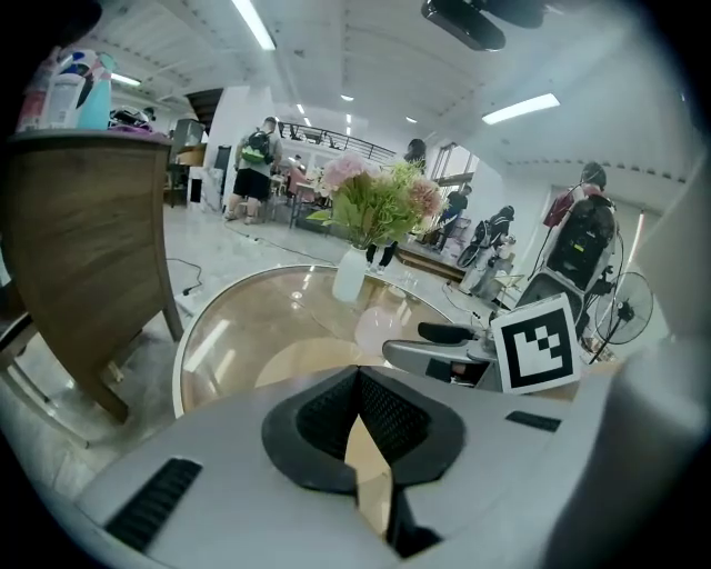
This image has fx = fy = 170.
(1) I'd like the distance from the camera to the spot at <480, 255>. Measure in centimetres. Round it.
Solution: It's roughly 229cm from the lens.
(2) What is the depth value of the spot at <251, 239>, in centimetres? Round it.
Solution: 171cm or so.
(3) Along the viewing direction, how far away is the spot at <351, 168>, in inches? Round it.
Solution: It's roughly 9in from the lens.
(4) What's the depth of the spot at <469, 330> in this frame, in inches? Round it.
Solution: Its depth is about 8in.
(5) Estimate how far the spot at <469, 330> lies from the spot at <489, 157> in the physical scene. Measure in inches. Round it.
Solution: About 171in.
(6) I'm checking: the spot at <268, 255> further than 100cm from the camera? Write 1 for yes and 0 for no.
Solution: 1
